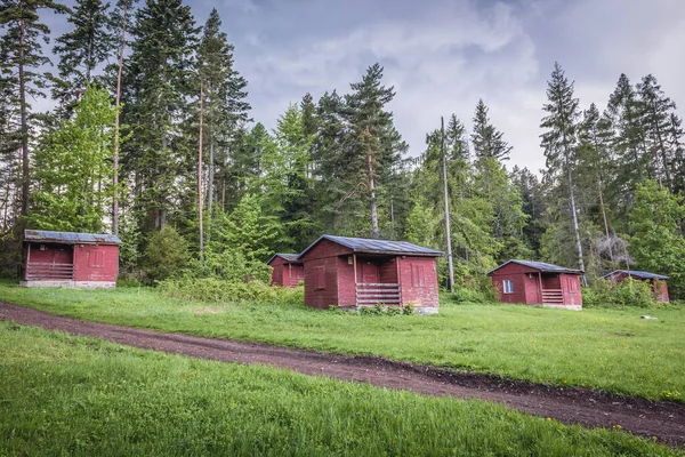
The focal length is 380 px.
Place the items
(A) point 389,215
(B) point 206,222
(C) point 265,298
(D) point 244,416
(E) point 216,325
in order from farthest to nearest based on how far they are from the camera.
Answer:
(A) point 389,215 > (B) point 206,222 > (C) point 265,298 > (E) point 216,325 > (D) point 244,416

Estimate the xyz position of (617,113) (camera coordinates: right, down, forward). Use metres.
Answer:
(35.74, -14.94, 49.69)

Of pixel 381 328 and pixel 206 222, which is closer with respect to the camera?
pixel 381 328

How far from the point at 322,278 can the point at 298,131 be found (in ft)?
85.6

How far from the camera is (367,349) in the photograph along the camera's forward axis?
10977mm

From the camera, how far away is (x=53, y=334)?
10.2m

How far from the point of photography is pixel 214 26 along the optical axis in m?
39.1

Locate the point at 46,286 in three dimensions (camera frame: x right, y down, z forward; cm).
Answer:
(-2080, 405, 2680)

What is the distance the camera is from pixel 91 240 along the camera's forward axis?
94.0ft

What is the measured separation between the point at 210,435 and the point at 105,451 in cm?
93

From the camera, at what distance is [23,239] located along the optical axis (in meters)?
27.4

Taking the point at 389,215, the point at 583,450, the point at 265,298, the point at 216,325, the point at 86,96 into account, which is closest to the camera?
the point at 583,450

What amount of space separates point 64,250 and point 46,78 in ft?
47.7

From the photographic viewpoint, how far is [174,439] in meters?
3.83

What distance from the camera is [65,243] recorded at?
28.3 meters

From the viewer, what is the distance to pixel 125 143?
3691 centimetres

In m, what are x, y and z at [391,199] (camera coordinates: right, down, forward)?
(5.87, -3.52, 46.19)

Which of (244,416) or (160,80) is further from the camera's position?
(160,80)

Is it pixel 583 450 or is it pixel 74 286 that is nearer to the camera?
pixel 583 450

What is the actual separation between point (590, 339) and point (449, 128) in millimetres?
38390

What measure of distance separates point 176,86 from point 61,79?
30.6 feet

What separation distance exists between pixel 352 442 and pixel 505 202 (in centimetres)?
5211

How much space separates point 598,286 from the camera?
37.4 m
